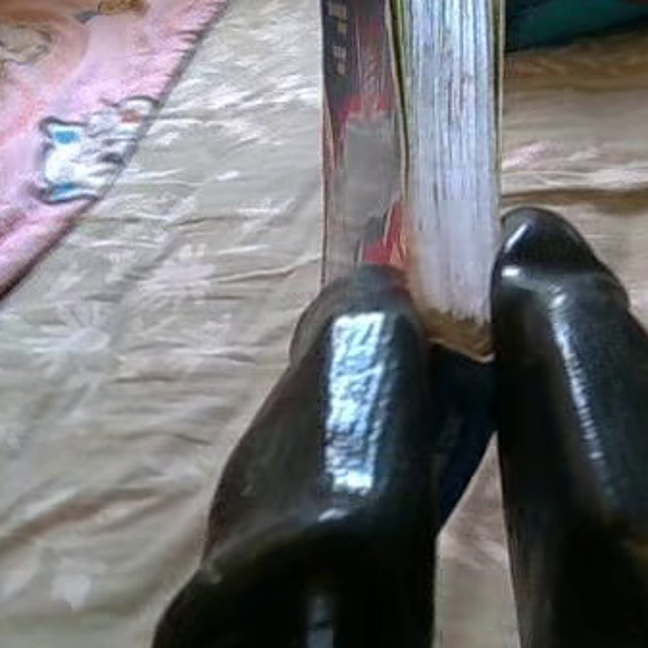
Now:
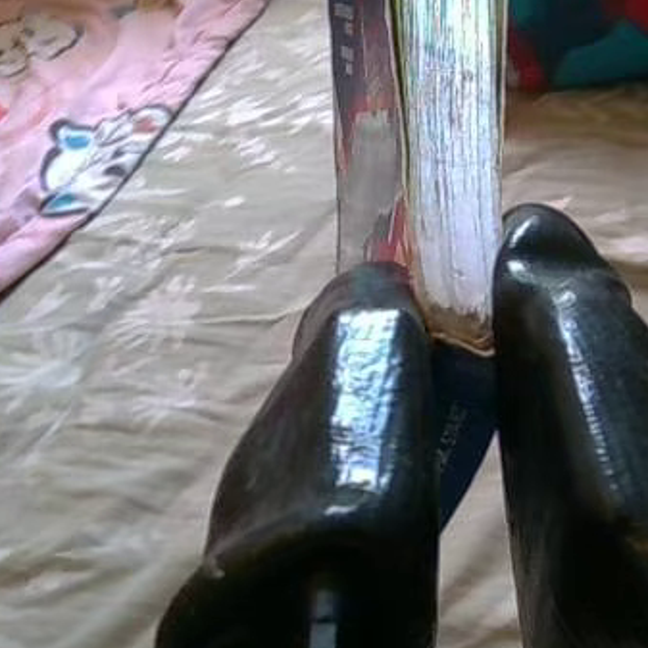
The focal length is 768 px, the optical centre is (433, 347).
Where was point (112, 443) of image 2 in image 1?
[153, 391]
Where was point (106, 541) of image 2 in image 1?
[165, 471]
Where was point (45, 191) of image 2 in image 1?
[45, 182]
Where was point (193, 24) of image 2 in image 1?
[161, 21]
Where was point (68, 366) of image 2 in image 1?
[96, 332]
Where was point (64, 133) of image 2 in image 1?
[53, 129]
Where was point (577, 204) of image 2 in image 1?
[548, 147]
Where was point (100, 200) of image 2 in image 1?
[100, 186]
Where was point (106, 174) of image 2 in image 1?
[101, 161]
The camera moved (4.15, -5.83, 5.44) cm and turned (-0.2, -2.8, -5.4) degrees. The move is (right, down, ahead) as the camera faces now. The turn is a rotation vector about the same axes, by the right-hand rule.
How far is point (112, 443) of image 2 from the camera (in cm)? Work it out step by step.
Same point in image 1: (153, 391)
Lens distortion: small
With the camera's turn undone = (153, 391) rotated by (0.2, 2.8, 5.4) degrees = (192, 363)
Disparity in x = 192 - 112 = 80 px
Pixels from centre = 192 - 433 = -241 px
Depth = (focal length * move right - pixels from centre * move ahead) / disparity = (768 * 4.15 - (-241) * 5.44) / 80 = (3187.2 - (-1311.04)) / 80 = 4498.24 / 80 = 56.2 cm
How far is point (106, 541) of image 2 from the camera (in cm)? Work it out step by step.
Same point in image 1: (165, 471)
Lens distortion: small
With the camera's turn undone = (165, 471) rotated by (0.2, 2.8, 5.4) degrees = (196, 443)
Disparity in y = 443 - 541 = -98 px
Pixels from centre = 443 - 347 = 96 px
Depth = (focal length * move down - pixels from centre * move ahead) / disparity = (768 * (-5.83) - 96 * 5.44) / (-98) = (-4477.44 - 522.24) / (-98) = -4999.68 / (-98) = 51.0 cm
